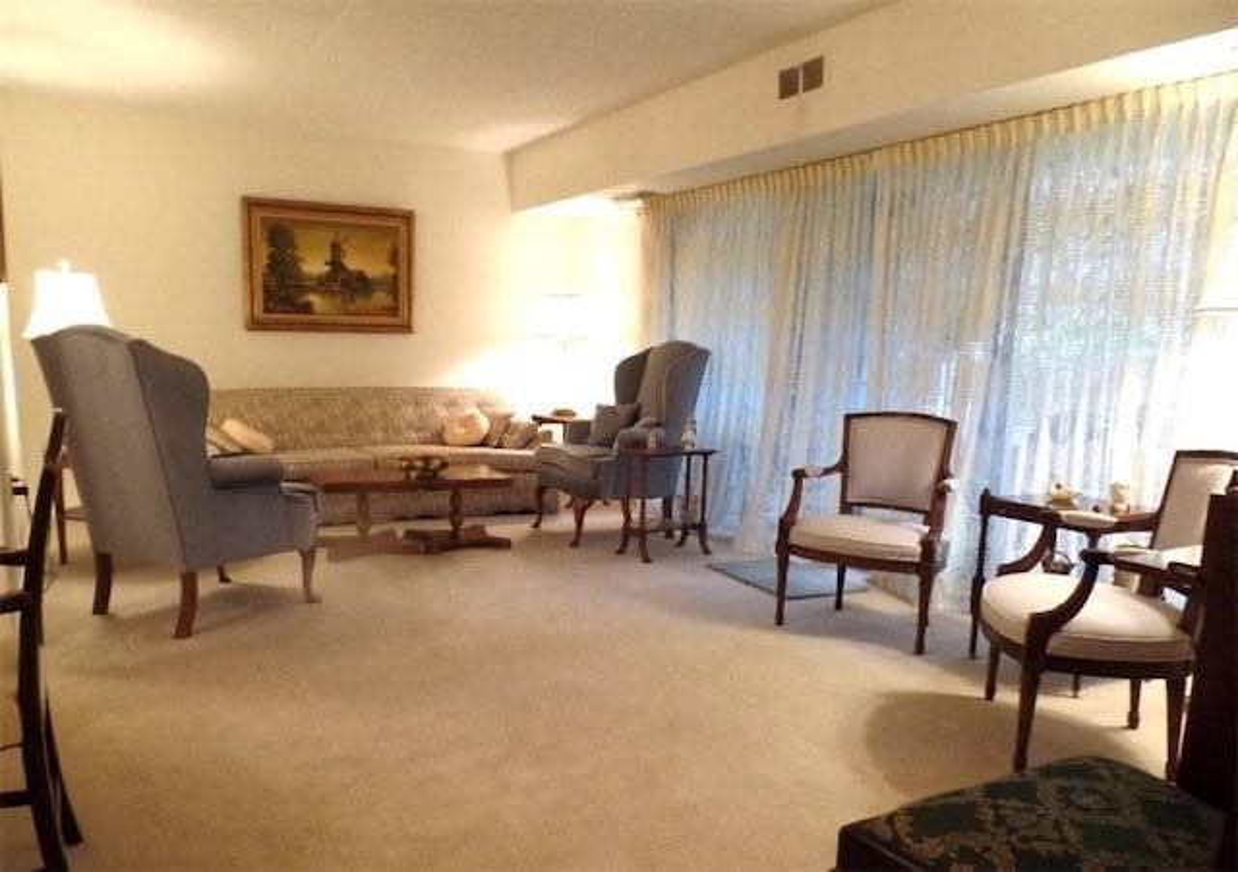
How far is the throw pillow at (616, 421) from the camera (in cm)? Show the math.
Edges: (585, 444), (637, 403)
True size ≈ 42.6 cm
Apparent size = √((637 − 585)² + (444 − 403)²) = 66 px
Focal length ≈ 860 px
Distance = focal length × true size / apparent size = 860 × 42.6 / 66 = 555.1 cm
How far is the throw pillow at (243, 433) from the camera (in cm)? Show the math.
Edges: (220, 423), (272, 452)
True size ≈ 37.4 cm
Apparent size = √((272 − 220)² + (452 − 423)²) = 60 px
Distance = focal length × true size / apparent size = 860 × 37.4 / 60 = 536.1 cm
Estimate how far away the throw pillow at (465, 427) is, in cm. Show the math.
Edges: (442, 428), (490, 428)
True size ≈ 34.7 cm
Apparent size = 490 − 442 = 48 px
Distance = focal length × true size / apparent size = 860 × 34.7 / 48 = 621.7 cm
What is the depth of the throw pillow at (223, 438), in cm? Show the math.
Edges: (207, 447), (246, 447)
True size ≈ 23.0 cm
Apparent size = 246 − 207 = 39 px
Distance = focal length × true size / apparent size = 860 × 23.0 / 39 = 507.2 cm
